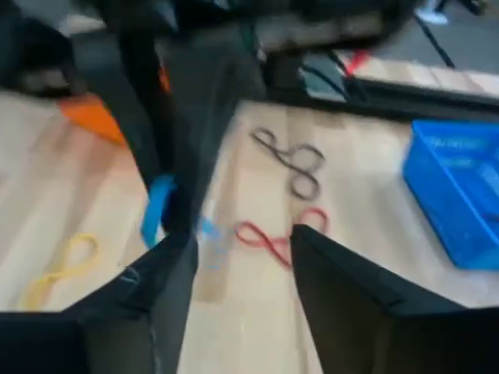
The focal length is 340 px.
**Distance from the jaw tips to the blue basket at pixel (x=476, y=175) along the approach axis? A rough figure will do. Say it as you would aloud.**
Two hundred sixty millimetres.

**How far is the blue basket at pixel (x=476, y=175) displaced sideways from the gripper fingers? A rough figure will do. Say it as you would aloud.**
Right by two hundred seventy-nine millimetres.

